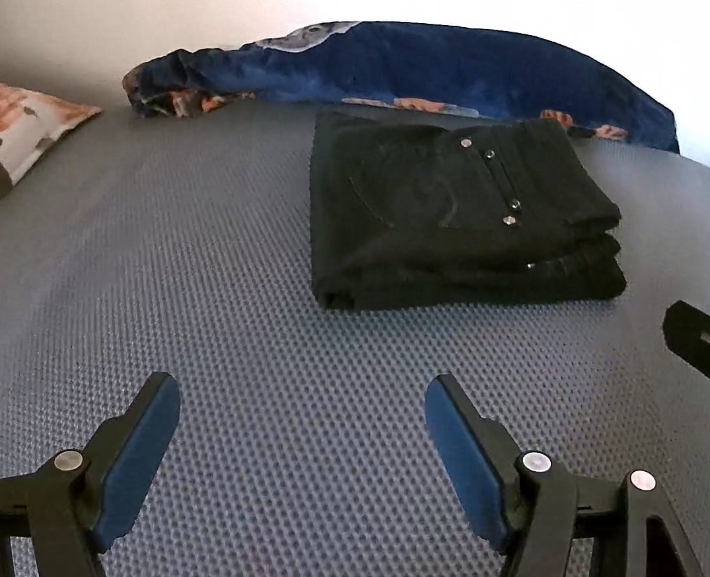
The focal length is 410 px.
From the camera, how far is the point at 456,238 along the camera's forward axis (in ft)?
0.931

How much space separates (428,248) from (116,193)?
323 millimetres

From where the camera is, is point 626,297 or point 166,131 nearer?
point 626,297

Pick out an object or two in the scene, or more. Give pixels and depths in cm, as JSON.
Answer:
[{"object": "black pants", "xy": [457, 213], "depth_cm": 31.2}, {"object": "grey mattress", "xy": [166, 285], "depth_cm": 28.7}, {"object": "blue blanket", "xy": [430, 66], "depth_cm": 43.7}]

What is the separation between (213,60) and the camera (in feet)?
1.495

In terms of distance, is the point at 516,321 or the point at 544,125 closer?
the point at 516,321

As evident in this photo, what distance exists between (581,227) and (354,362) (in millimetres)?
199

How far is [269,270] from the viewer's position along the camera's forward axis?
0.301 m

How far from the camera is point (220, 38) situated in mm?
500

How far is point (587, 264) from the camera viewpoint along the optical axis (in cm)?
27.4

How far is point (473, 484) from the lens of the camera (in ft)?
0.264

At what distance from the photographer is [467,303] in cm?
28.3

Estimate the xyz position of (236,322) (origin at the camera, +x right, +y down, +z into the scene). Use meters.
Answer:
(-0.079, 0.023, 0.267)

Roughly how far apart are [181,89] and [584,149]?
21.62 inches

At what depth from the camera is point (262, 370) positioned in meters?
0.244

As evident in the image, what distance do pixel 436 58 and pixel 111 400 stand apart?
48.4cm

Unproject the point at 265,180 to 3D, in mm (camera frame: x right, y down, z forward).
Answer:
(-86, -105, 381)
